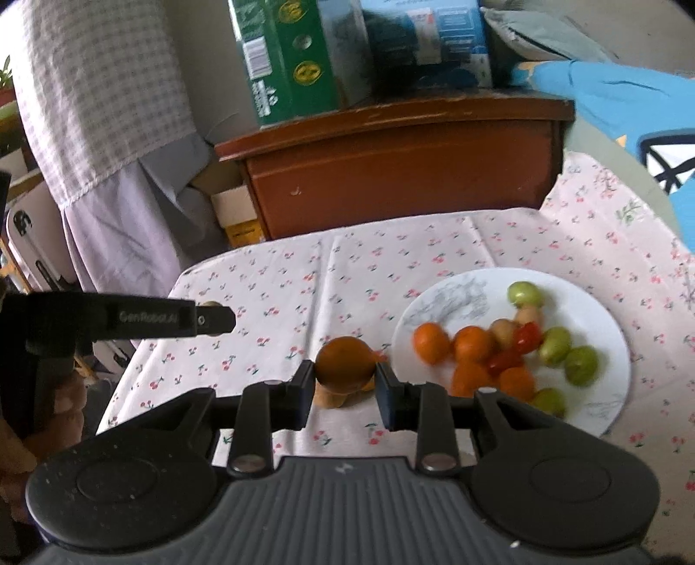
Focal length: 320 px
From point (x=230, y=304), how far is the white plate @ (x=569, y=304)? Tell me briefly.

~375 mm

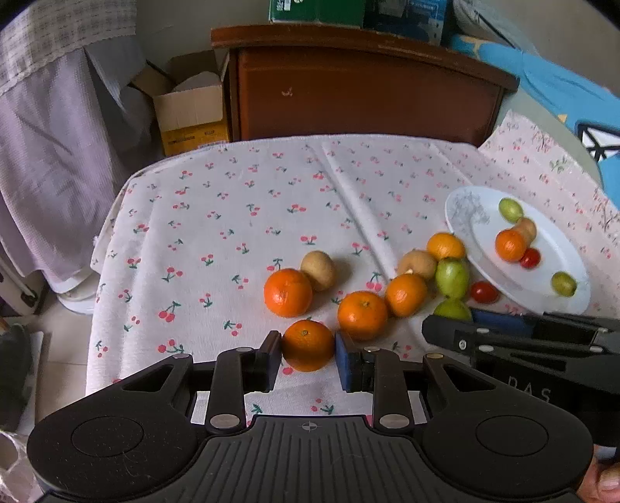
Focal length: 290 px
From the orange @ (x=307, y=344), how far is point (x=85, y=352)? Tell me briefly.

~602 mm

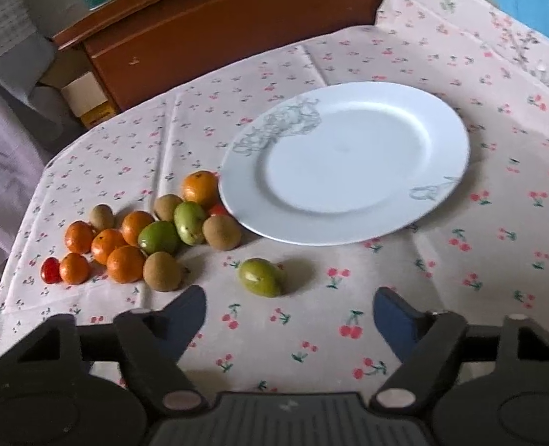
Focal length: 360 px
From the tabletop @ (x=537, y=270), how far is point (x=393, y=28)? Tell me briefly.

~388 mm

